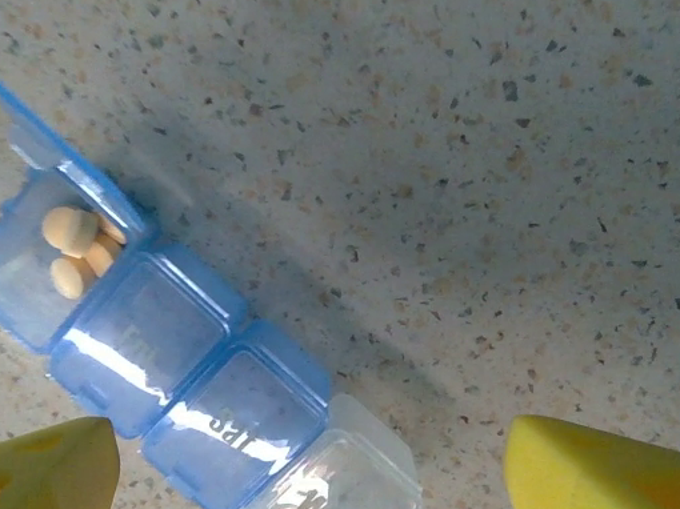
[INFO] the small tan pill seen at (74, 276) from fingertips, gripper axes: Left by 57 millimeters / up by 10 millimeters / forward by 43 millimeters.
